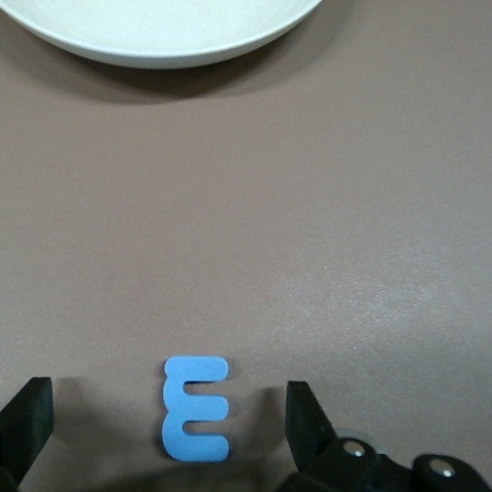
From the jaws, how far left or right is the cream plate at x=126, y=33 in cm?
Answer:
left 2.5
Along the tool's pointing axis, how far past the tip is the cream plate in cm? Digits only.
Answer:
5.2
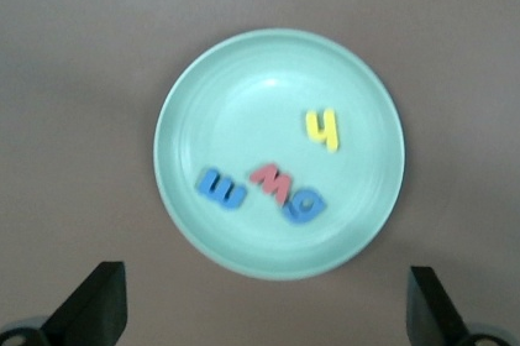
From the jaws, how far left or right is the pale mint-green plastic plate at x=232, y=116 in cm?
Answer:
left 4.4
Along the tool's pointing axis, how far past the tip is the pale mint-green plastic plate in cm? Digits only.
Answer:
24.1
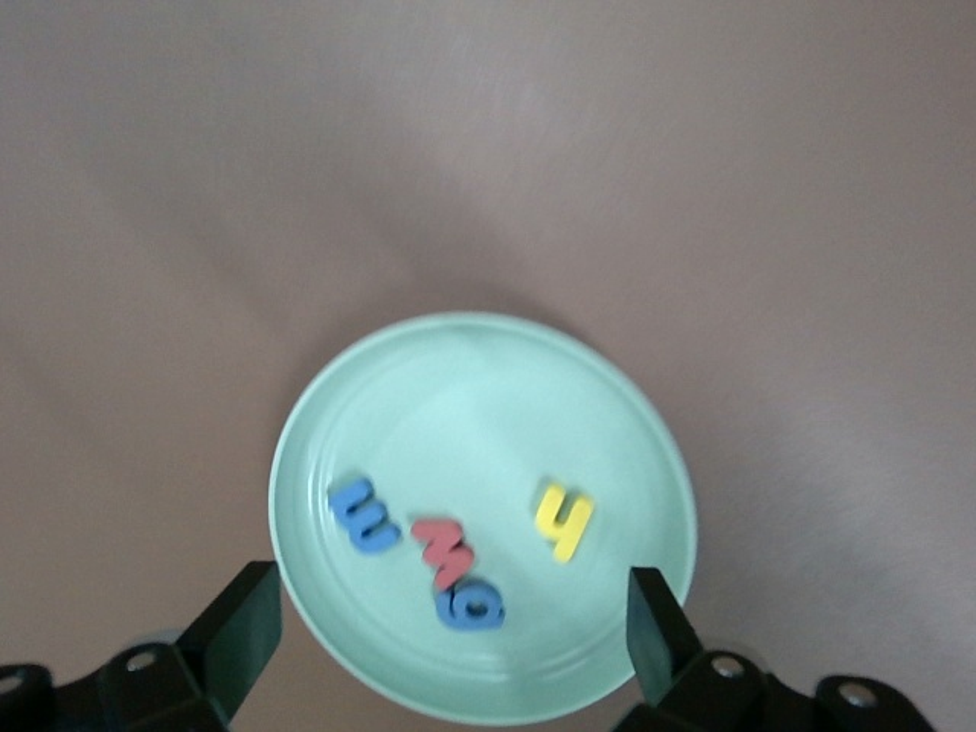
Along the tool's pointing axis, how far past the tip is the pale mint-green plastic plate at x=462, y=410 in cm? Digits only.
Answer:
12.5
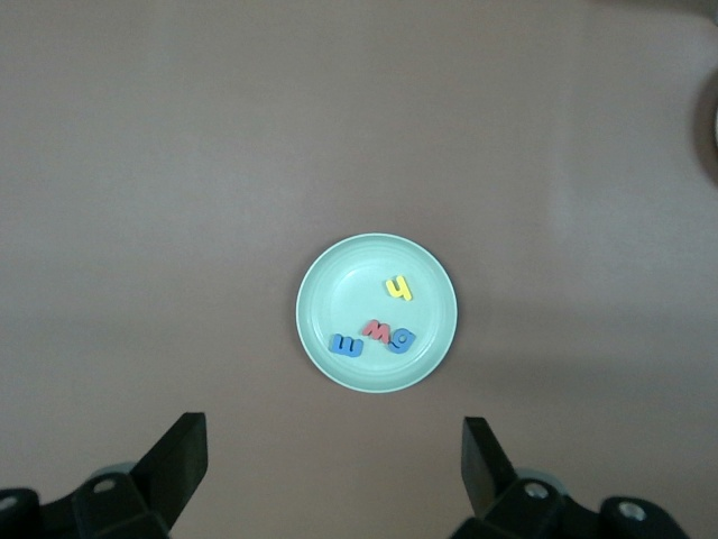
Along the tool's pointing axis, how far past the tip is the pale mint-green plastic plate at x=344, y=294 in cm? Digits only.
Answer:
39.8
